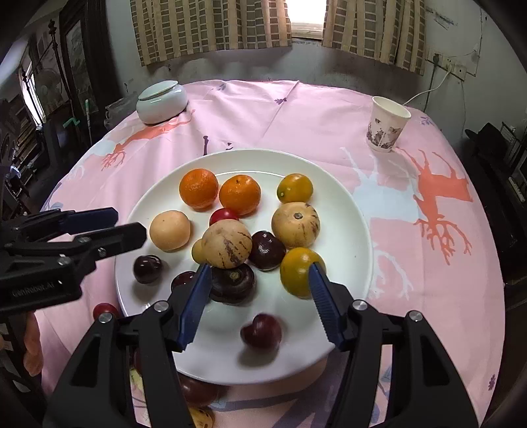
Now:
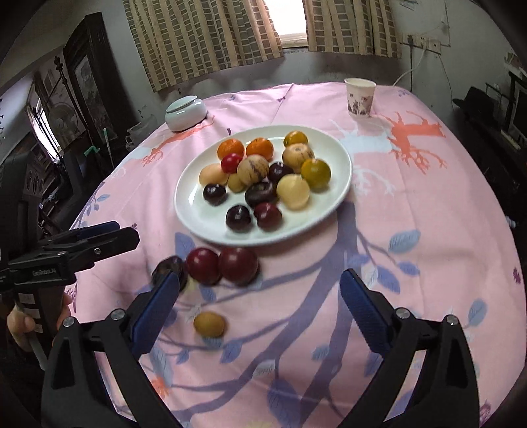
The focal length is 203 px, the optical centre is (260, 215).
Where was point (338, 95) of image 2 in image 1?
[353, 108]
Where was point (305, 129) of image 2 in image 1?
[310, 169]
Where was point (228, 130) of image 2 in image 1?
[205, 139]
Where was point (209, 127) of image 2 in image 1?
[185, 126]
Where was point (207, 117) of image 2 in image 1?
[185, 110]
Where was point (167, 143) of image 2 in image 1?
[133, 140]
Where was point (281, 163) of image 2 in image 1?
[269, 235]
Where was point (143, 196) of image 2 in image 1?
hidden
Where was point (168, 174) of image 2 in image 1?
[122, 195]
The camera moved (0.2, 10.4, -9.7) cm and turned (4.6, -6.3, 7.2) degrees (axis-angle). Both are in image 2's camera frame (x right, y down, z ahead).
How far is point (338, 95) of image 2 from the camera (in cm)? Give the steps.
Same point in image 1: (353, 108)
Lens distortion: too large to triangulate
Depth ≈ 48.0 cm
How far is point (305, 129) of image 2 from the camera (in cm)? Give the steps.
Same point in image 1: (310, 169)
Lens distortion: too large to triangulate
Depth ≈ 32.5 cm
